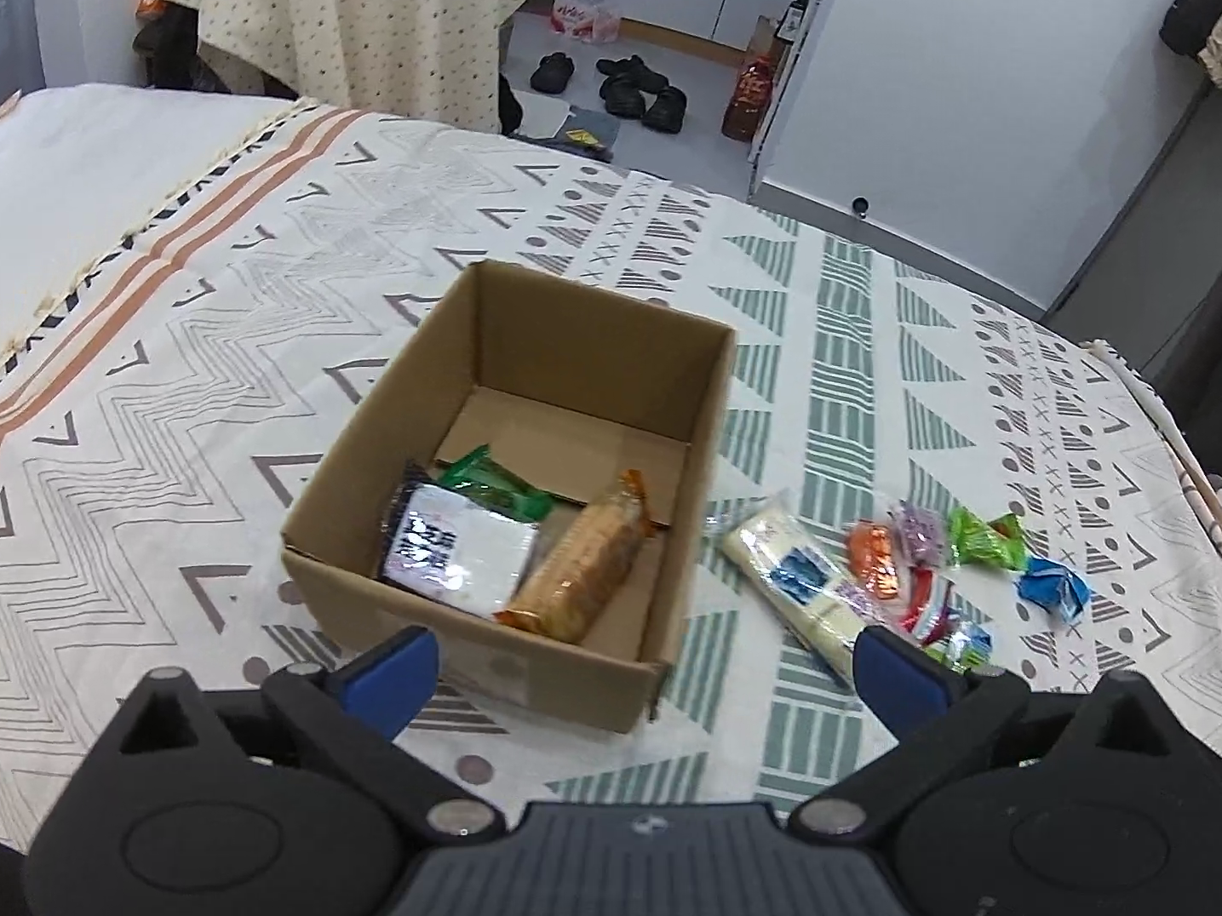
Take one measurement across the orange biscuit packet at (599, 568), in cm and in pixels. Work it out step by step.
Physical size ~ 3.9 cm
Endpoints: (559, 539), (623, 586)
Size in the image = sqrt((623 - 559)**2 + (586 - 539)**2) = 79 px
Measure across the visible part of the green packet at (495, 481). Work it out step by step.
Physical size ~ 5.8 cm
Endpoints: (455, 462), (552, 509)
Size in the image = sqrt((552 - 455)**2 + (509 - 462)**2) = 108 px
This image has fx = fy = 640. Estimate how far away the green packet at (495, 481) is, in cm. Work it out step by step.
Distance from the camera = focal length * physical size / size in the image = 640 * 5.8 / 108 = 34.4 cm
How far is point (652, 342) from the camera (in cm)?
34.2
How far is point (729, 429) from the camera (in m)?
0.42
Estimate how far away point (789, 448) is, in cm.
42.8
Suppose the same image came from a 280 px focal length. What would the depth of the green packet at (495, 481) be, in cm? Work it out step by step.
Distance from the camera = focal length * physical size / size in the image = 280 * 5.8 / 108 = 15.0 cm
